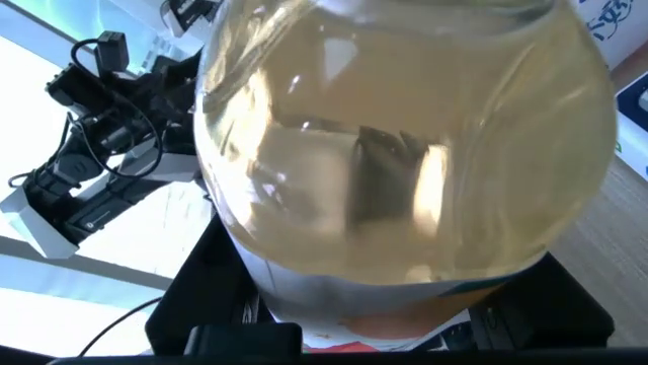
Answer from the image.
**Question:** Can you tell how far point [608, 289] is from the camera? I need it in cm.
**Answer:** 27.9

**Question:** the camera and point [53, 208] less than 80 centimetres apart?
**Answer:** Yep.

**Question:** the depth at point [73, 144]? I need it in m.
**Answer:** 0.469

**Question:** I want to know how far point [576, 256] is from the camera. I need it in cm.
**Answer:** 30.5

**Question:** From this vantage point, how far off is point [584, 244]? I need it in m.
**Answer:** 0.304

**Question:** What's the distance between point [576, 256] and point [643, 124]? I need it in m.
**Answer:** 0.125

